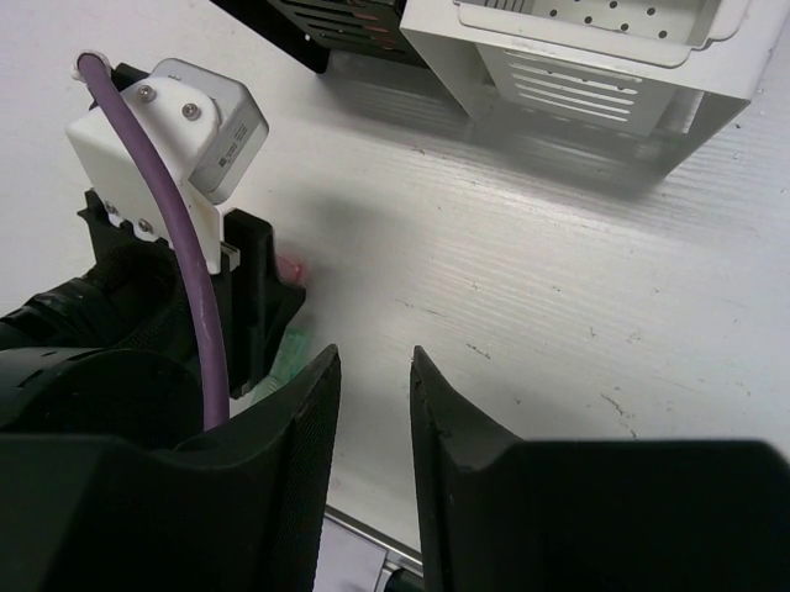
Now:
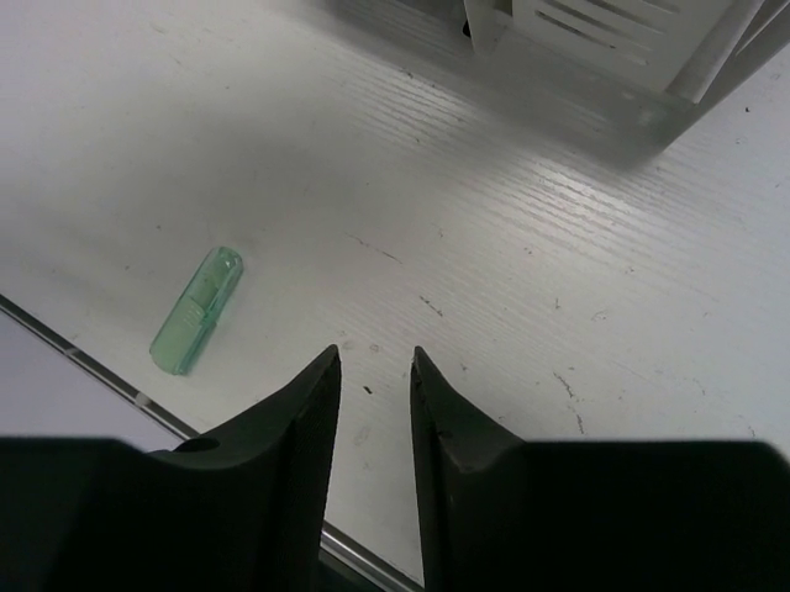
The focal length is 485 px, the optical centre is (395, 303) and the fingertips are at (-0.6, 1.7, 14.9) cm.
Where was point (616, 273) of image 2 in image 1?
[643, 296]
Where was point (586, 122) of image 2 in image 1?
[589, 165]
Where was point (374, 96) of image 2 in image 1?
[395, 176]
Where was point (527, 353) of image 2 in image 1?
[573, 380]
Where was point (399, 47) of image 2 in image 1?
[408, 129]
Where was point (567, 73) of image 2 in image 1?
[562, 124]
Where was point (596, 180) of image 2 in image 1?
[607, 215]
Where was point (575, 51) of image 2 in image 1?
[563, 112]
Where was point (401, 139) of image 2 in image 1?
[425, 209]
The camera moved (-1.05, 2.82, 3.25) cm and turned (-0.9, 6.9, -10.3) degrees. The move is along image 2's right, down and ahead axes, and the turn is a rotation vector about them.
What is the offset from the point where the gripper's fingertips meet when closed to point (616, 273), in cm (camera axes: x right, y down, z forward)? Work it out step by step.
Same point in image 1: (643, 296)
Lens distortion: small
Without the rotation = (643, 296) rotated by (0.9, -6.9, 10.3) degrees = (572, 326)
Disparity in y = 326 - 273 = 53 px
Pixels from centre = 326 - 303 = 23 px
Depth = (focal length × move down - pixels from centre × move ahead) / disparity = (485 × 2.82 - 23 × 3.25) / 53 = (1367.7 - 74.75) / 53 = 1292.95 / 53 = 24.4 cm
Right of the camera = (x - centre x) × depth / focal length = (616 - 395) × 24.4 / 485 = 11.1 cm
Down from the camera = (y - centre y) × depth / focal length = (273 - 303) × 24.4 / 485 = -1.5 cm
Offset = (right, down, depth) - fingertips = (11.1, -1.5, 24.4) - (-0.6, 1.7, 14.9) = (11.7, -3.2, 9.5) cm
Would the fingertips close on that exact spot? no
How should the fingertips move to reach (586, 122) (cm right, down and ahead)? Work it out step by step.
Same point in image 1: (589, 165)
Lens distortion: small
Without the rotation = (589, 165) rotated by (0.9, -6.9, 10.3) degrees = (546, 193)
Disparity in y = 193 - 122 = 71 px
Pixels from centre = 193 - 303 = -110 px
Depth = (focal length × move down - pixels from centre × move ahead) / disparity = (485 × 2.82 - (-110) × 3.25) / 71 = (1367.7 - (-357.5)) / 71 = 1725.2 / 71 = 24.3 cm
Right of the camera = (x - centre x) × depth / focal length = (586 - 395) × 24.3 / 485 = 9.6 cm
Down from the camera = (y - centre y) × depth / focal length = (122 - 303) × 24.3 / 485 = -9.1 cm
Offset = (right, down, depth) - fingertips = (9.6, -9.1, 24.3) - (-0.6, 1.7, 14.9) = (10.2, -10.8, 9.4) cm
Would the fingertips close on that exact spot? no
